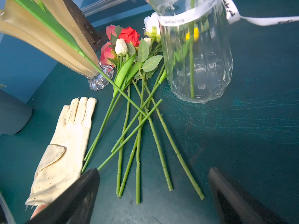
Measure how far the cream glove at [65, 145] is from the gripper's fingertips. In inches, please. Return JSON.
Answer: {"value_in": 12.5}
